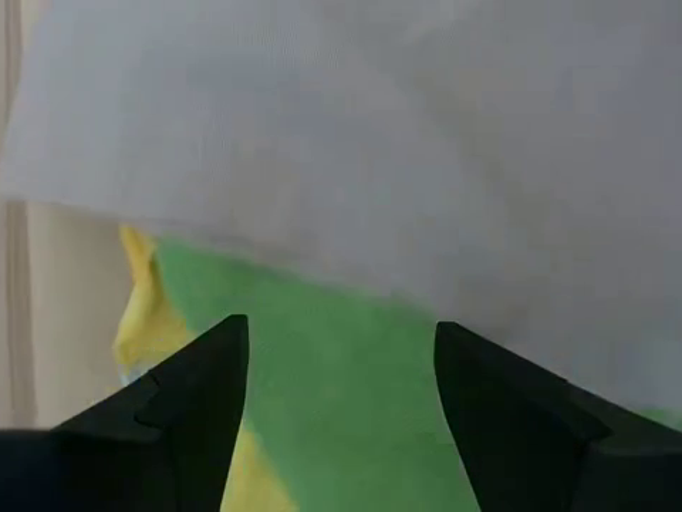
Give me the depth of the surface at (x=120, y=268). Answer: The camera is 0.169 m from the surface at (x=120, y=268).
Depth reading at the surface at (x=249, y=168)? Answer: Depth: 0.162 m.
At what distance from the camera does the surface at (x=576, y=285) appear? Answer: I'd say 0.161 m.
